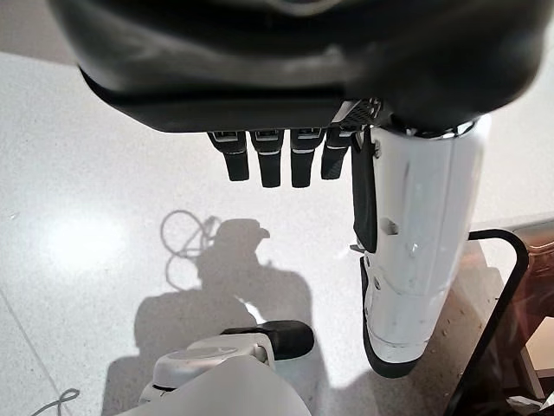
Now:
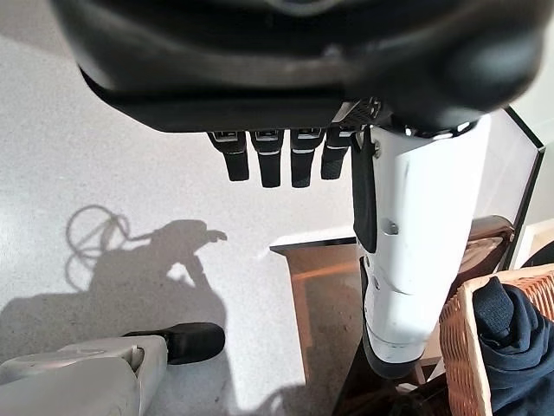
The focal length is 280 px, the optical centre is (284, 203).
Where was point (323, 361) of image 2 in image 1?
[419, 367]
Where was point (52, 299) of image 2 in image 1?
[163, 297]
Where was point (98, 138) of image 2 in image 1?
[187, 153]
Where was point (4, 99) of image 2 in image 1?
[114, 128]
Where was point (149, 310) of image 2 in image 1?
[241, 308]
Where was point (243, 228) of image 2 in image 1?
[322, 227]
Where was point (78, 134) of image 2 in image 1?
[171, 152]
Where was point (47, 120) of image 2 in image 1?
[147, 142]
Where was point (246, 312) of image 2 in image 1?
[332, 312]
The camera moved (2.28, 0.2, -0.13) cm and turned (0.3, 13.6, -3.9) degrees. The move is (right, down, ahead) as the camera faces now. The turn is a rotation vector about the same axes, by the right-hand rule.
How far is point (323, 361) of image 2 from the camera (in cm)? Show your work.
In image 1: (419, 367)
Lens distortion: small
With the camera's turn undone = (419, 367) rotated by (-0.3, -13.6, 3.9) degrees = (334, 363)
Parallax in x = 334 - 323 = 11 px
Pixels from centre = 334 - 284 = 50 px
Depth = (focal length * move right - pixels from centre * move ahead) / parallax = (280 * 2.28 - 50 * (-0.13)) / 11 = (638.4 - (-6.5)) / 11 = 644.9 / 11 = 58.6 cm
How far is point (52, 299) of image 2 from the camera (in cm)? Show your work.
In image 1: (163, 297)
Lens distortion: small
With the camera's turn undone = (163, 297) rotated by (-0.3, -13.6, 3.9) degrees = (65, 301)
Parallax in x = 65 - 52 = 13 px
Pixels from centre = 65 - 284 = -219 px
Depth = (focal length * move right - pixels from centre * move ahead) / parallax = (280 * 2.28 - (-219) * (-0.13)) / 13 = (638.4 - 28.47) / 13 = 609.93 / 13 = 46.9 cm
